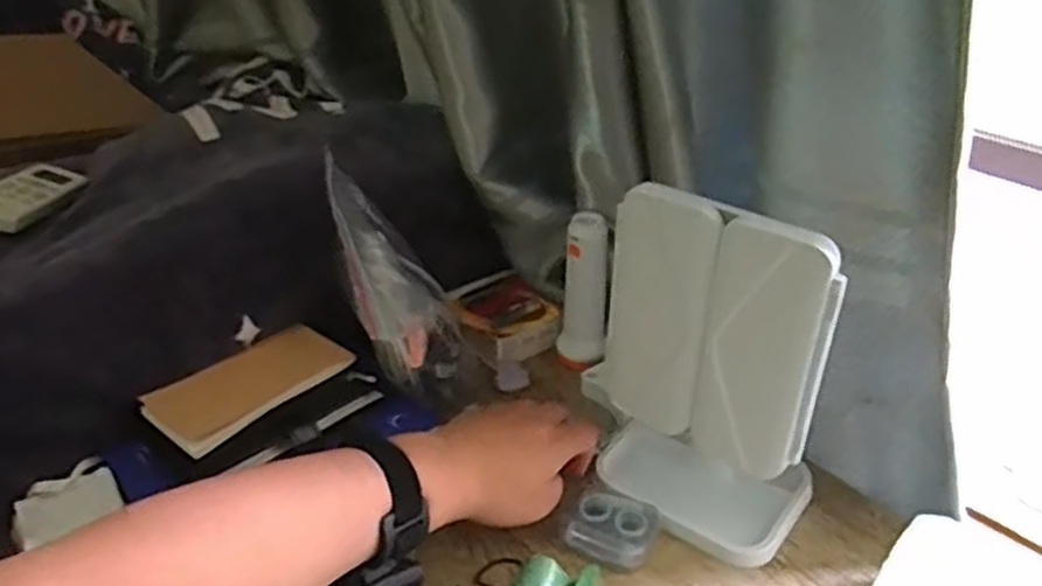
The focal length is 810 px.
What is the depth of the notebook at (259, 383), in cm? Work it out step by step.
Edge pixels: (160, 431), (343, 347)
Physical size ≈ 14.6 cm
Size in pixels = √((343 − 160)² + (431 − 347)²) = 201 px
Depth = focal length × physical size / size in pixels = 810 × 14.6 / 201 = 58.8 cm
